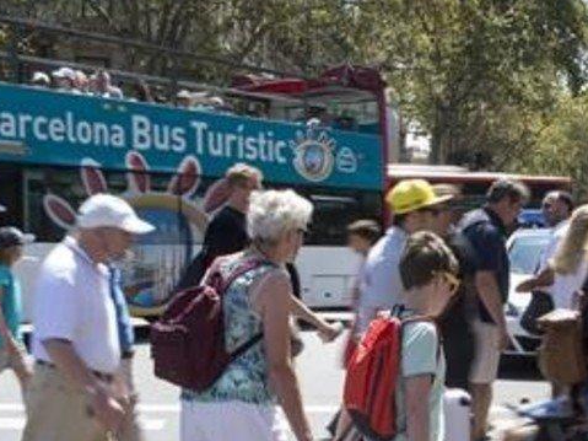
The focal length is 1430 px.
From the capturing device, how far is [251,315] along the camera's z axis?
4871 millimetres

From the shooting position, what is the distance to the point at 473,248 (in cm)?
819

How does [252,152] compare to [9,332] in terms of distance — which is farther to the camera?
[252,152]

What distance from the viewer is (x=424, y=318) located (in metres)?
4.77

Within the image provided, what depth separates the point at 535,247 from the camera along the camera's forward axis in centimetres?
1712

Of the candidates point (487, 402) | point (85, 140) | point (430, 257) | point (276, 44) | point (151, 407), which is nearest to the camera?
point (430, 257)

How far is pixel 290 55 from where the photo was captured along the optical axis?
133ft

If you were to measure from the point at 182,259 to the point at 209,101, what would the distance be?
2.56m

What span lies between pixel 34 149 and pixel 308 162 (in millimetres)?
5494

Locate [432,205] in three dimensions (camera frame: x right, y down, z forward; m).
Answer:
(0.73, -0.08, 7.45)

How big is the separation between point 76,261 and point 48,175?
465 inches

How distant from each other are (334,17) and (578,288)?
22394 mm

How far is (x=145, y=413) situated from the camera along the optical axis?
477 inches

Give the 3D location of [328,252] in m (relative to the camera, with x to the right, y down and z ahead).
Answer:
(0.53, 0.49, 21.94)

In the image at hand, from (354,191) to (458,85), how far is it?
97.0 ft

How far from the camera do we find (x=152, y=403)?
1284cm

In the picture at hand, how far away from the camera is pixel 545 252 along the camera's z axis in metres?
13.0

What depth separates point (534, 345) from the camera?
14.6 metres

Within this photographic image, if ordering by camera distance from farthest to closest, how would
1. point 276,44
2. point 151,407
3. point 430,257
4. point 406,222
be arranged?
1. point 276,44
2. point 151,407
3. point 406,222
4. point 430,257

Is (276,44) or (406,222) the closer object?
(406,222)

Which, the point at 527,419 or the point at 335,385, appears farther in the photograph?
the point at 335,385

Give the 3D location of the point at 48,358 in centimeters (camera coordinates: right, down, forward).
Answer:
(-94, 53, 557)

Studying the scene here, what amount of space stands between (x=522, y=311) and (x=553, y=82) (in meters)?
40.9
